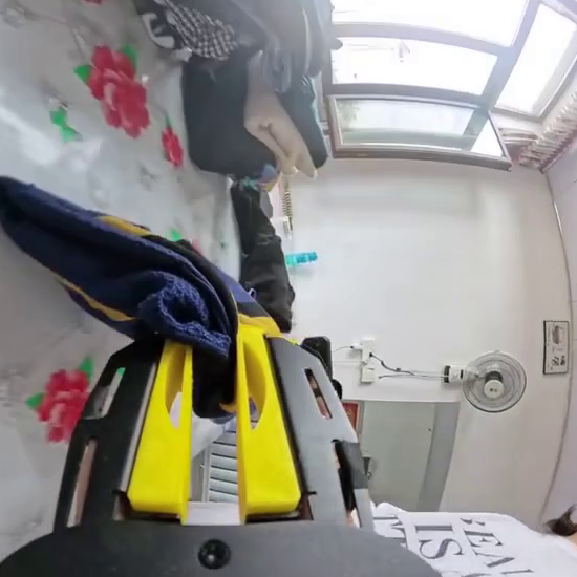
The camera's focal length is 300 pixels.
the spot at pixel (212, 200) z distance from camera (cm) = 61.3
closer: the spot at pixel (426, 199) or the spot at pixel (147, 71) = spot at pixel (147, 71)
the spot at pixel (296, 139) distance from lens (cm) = 59.6
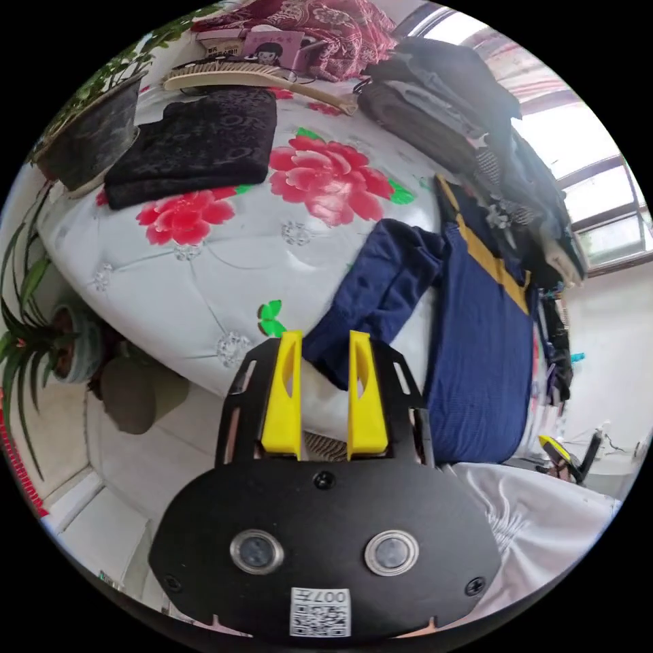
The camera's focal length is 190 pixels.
the spot at pixel (235, 262) z distance from camera (cm) = 15.5
closer: the spot at pixel (420, 321) or the spot at pixel (488, 326) = spot at pixel (420, 321)
the spot at pixel (337, 192) distance from lens (cm) = 20.2
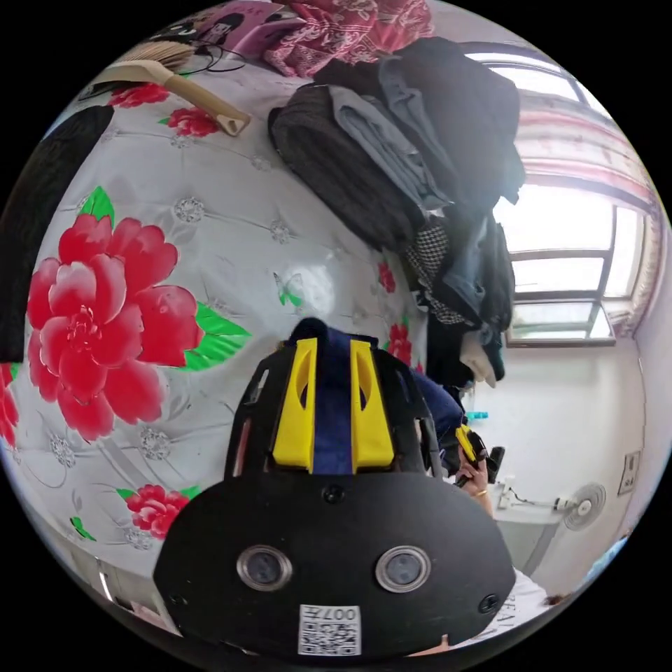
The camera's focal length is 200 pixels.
the spot at pixel (275, 241) z distance from camera (cm) = 20.5
closer: the spot at pixel (480, 372) or the spot at pixel (275, 310) = spot at pixel (275, 310)
the spot at pixel (396, 229) distance from lens (cm) = 32.9
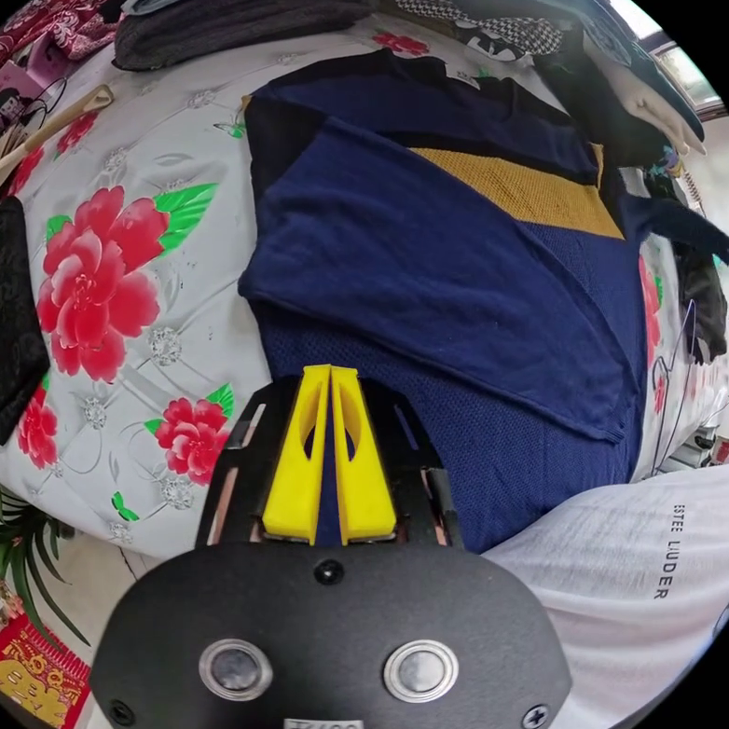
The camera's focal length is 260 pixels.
the spot at pixel (130, 302) z distance from camera (cm) = 15.3
closer: the spot at pixel (270, 451) or the spot at pixel (158, 434) = spot at pixel (270, 451)
the spot at pixel (459, 561) distance from lens (cm) = 4.8
